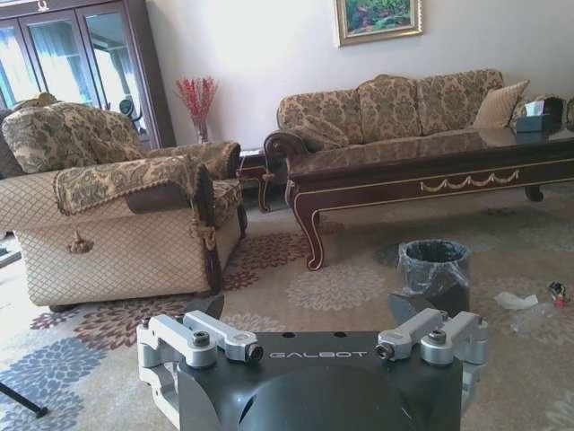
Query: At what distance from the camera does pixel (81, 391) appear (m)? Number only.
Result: 1.1
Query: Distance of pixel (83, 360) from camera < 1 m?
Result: No.
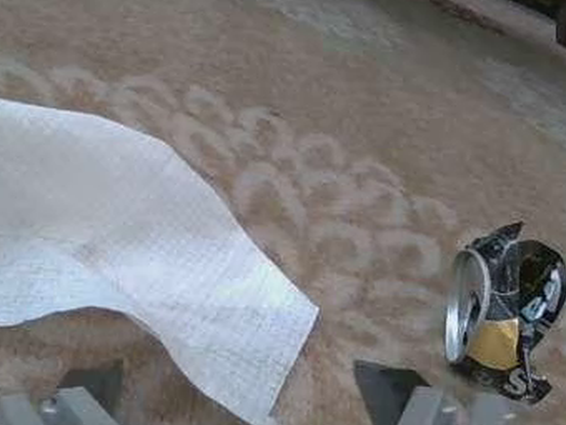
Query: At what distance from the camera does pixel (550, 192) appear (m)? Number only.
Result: 0.6
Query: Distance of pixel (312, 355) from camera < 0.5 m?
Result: Yes.
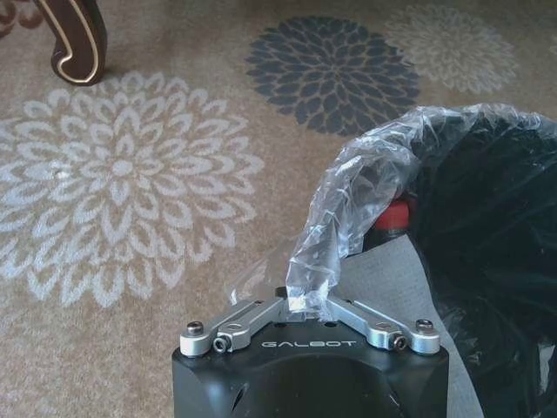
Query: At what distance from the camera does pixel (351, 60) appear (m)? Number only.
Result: 0.8
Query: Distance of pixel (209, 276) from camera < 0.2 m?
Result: No.
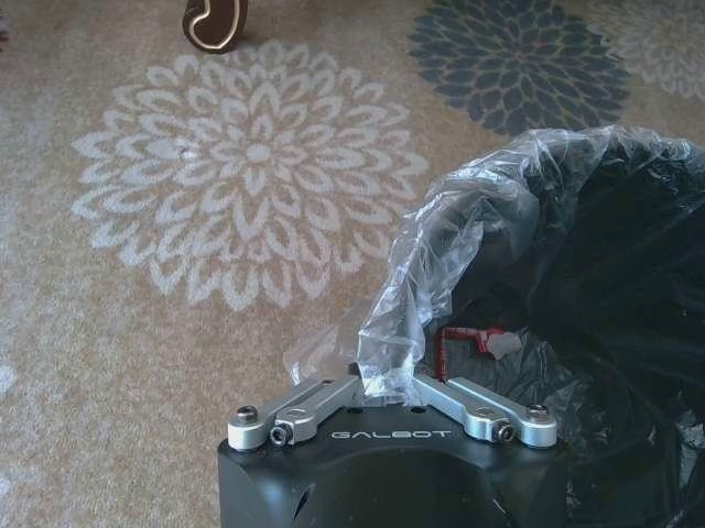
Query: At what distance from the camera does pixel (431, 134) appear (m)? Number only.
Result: 0.6
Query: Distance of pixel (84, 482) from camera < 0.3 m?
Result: No.
